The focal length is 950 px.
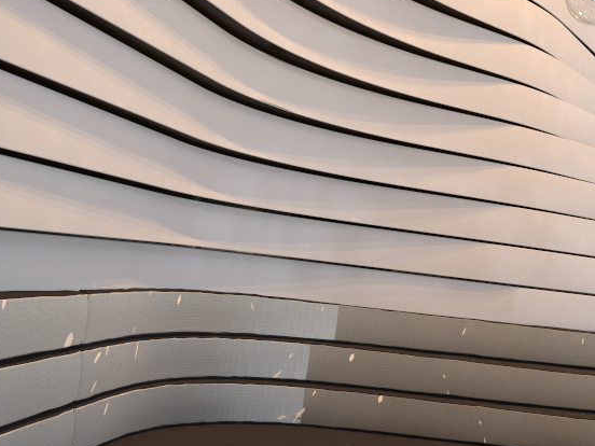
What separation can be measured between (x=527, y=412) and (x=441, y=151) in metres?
1.20

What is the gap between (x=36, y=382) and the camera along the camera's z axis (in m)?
2.64

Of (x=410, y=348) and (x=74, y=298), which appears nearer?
(x=74, y=298)

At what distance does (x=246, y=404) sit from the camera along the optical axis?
3.89m

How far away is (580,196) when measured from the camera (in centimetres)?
452

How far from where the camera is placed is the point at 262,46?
337cm

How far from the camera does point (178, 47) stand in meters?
2.81

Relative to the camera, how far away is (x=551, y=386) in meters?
4.17

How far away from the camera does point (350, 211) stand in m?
4.03

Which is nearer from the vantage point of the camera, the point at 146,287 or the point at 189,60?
the point at 189,60

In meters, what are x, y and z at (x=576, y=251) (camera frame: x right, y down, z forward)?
(1.32, 0.14, 4.47)

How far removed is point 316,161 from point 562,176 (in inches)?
55.3

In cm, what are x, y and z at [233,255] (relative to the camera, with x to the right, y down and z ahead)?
(-26, 14, 391)

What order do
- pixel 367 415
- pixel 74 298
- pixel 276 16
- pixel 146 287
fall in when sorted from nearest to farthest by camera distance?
pixel 74 298, pixel 276 16, pixel 146 287, pixel 367 415

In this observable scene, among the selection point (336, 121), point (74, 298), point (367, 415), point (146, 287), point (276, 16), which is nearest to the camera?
point (74, 298)

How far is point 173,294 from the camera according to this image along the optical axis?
3.61m

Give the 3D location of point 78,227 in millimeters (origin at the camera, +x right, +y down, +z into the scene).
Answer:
(-616, 15, 2696)

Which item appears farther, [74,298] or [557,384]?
[557,384]

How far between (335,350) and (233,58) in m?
1.45

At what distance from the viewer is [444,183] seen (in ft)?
13.6

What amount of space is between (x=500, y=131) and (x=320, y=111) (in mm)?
966

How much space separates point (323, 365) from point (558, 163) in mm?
1481

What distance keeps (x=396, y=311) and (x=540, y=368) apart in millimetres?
697
